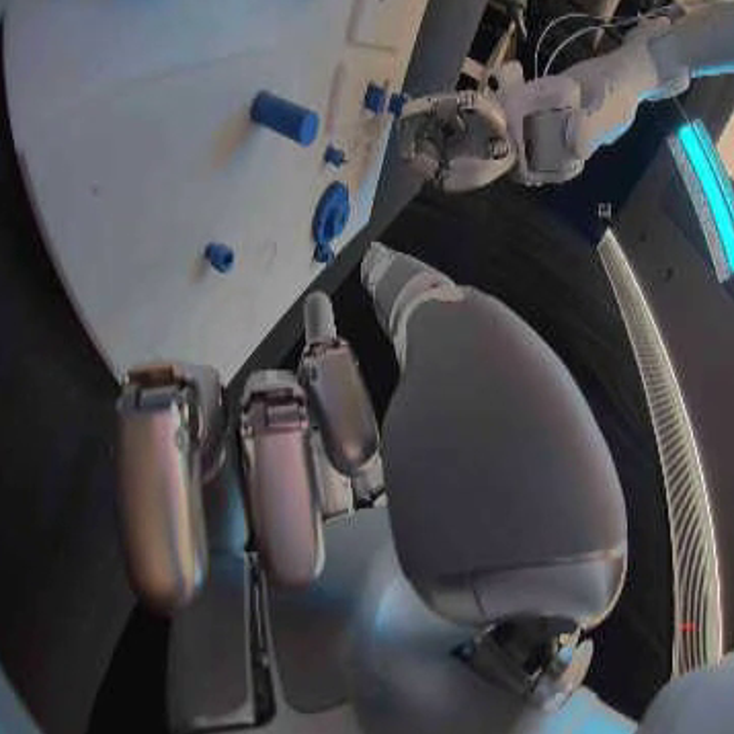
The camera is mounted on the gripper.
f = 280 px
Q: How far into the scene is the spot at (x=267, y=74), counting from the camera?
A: Roughly 11.5 centimetres
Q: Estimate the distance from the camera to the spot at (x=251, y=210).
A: Roughly 16.9 centimetres
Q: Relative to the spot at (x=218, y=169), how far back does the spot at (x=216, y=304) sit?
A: Roughly 6.0 centimetres
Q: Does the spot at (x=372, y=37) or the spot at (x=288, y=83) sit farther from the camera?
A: The spot at (x=372, y=37)
